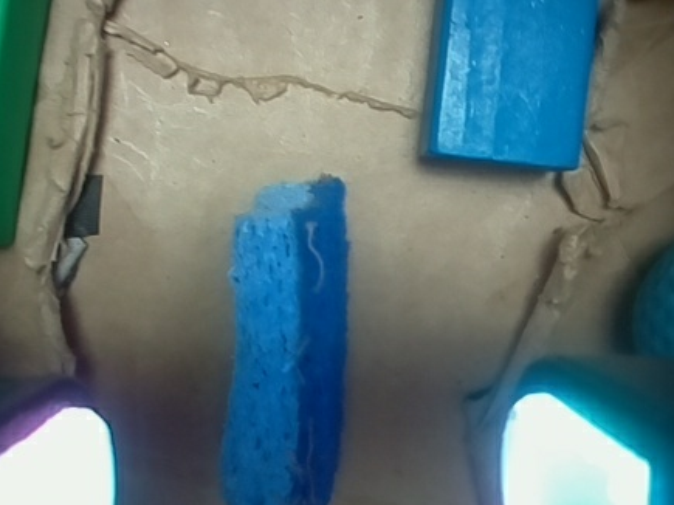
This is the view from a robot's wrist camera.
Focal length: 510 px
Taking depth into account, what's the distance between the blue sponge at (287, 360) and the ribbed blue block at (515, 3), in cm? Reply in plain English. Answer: 7.7 cm
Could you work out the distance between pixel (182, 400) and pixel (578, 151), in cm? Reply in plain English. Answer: Roughly 9.8 cm in a straight line.
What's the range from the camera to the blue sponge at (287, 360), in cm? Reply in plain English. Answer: Estimated at 9.0 cm.
